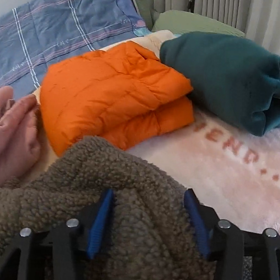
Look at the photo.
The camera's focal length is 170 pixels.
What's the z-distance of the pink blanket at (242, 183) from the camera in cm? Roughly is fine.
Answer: 18 cm
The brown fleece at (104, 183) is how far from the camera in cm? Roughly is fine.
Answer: 12 cm
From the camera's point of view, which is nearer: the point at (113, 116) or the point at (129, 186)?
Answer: the point at (129, 186)
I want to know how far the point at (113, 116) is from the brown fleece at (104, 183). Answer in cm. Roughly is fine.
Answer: 10 cm
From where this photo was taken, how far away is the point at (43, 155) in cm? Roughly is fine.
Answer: 25 cm
